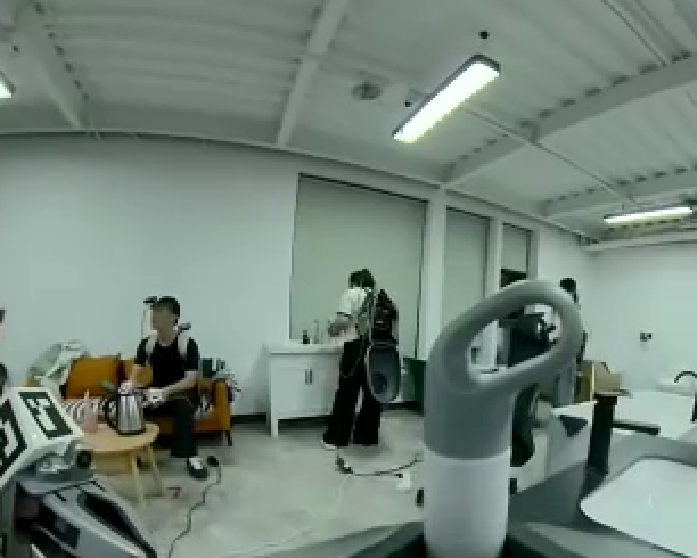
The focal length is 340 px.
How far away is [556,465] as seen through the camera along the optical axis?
1.47m

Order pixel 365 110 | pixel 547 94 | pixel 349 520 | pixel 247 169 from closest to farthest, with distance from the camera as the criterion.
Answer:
pixel 349 520 → pixel 547 94 → pixel 365 110 → pixel 247 169

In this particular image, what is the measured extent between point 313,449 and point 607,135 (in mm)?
3732

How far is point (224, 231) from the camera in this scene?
3.49 m

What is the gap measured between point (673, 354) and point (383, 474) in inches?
167.03

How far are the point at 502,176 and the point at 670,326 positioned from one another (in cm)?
312.6

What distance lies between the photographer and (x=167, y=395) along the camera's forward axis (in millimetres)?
2407

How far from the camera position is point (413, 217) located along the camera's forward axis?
414.5 cm

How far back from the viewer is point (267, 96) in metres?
2.99

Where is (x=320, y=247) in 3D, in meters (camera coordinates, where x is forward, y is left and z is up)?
(3.796, 0.300, 0.333)

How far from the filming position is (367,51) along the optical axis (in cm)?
229.5

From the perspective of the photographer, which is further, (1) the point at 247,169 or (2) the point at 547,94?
(1) the point at 247,169

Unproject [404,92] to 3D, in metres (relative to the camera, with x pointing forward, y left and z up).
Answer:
(2.696, -0.364, 1.503)

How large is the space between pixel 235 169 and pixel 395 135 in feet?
5.38

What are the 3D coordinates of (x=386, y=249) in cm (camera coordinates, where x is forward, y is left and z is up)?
(401.7, -41.5, 34.2)

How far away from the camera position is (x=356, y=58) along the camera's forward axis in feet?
7.80

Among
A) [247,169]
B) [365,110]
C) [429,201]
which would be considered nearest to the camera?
[365,110]

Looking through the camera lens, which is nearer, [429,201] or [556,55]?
[556,55]

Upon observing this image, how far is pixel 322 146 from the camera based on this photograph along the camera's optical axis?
11.756 ft

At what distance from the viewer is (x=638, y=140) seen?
235.1 cm

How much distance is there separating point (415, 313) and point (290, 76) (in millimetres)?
2715

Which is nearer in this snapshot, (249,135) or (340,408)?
(340,408)

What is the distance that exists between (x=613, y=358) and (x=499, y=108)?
13.148ft
